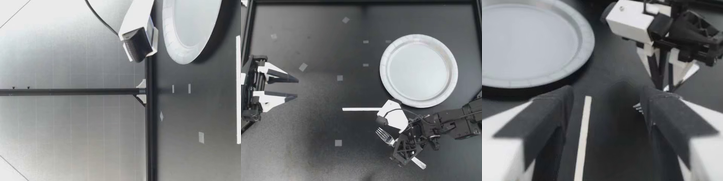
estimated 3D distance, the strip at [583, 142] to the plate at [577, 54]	17 centimeters
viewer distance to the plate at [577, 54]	54 centimeters
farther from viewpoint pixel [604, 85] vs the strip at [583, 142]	Pixel [604, 85]
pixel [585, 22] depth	60 centimeters
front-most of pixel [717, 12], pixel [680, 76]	Pixel [680, 76]
